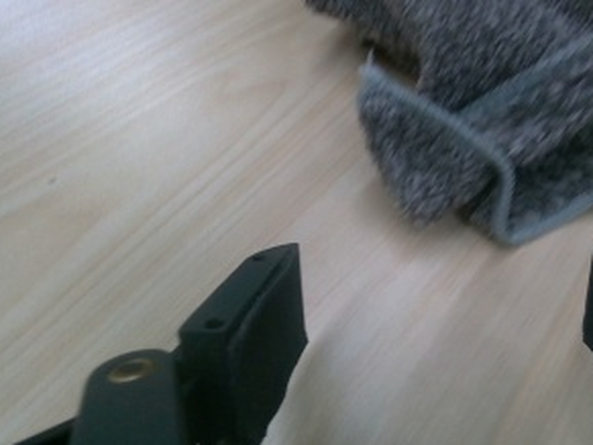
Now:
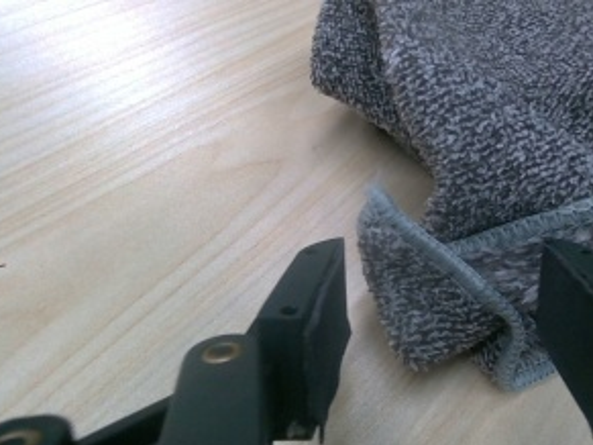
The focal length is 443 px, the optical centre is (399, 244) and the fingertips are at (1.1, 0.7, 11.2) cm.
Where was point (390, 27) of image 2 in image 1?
out of view
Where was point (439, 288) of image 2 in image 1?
[434, 145]
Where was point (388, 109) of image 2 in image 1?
[377, 13]
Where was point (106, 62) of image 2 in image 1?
[118, 15]
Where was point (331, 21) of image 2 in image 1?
out of view
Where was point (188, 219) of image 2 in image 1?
[206, 134]
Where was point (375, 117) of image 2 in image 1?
[366, 25]
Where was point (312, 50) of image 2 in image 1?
out of view
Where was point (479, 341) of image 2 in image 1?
[475, 195]
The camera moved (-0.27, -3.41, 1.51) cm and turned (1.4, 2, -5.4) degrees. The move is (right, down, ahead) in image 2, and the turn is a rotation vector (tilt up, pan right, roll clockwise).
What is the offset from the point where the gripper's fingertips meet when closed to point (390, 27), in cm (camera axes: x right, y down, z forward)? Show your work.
Match in image 1: out of view, so can't triangulate
Depth by eye ~ 12.2 cm
Right of the camera = (x - centre x) * depth / focal length = (390 - 399) * 12.2 / 443 = -0.2 cm
Down from the camera = (y - centre y) * depth / focal length = (27 - 244) * 12.2 / 443 = -6.0 cm
Offset = (right, down, depth) - fingertips = (-0.2, -6.0, 12.2) - (1.1, 0.7, 11.2) = (-1.3, -6.7, 1.0) cm
Is that point where the fingertips would close? no
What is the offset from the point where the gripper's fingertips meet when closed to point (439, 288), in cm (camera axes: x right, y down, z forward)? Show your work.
Match in image 1: (434, 145)
Lens distortion: small
Corrected for the turn = (434, 145) rotated by (-1.4, -2, 5.4) degrees = (427, 159)
Disparity in y = 159 - 288 = -129 px
Pixels from centre = 159 - 244 = -85 px
Depth = (focal length * move down - pixels from centre * move ahead) / disparity = (443 * (-3.41) - (-85) * 1.51) / (-129) = (-1510.63 - (-128.35)) / (-129) = -1382.28 / (-129) = 10.7 cm
Right of the camera = (x - centre x) * depth / focal length = (439 - 399) * 10.7 / 443 = 1.0 cm
Down from the camera = (y - centre y) * depth / focal length = (288 - 244) * 10.7 / 443 = 1.1 cm
Offset = (right, down, depth) - fingertips = (1.0, 1.1, 10.7) - (1.1, 0.7, 11.2) = (-0.1, 0.4, -0.5) cm
Is that point where the fingertips would close? yes
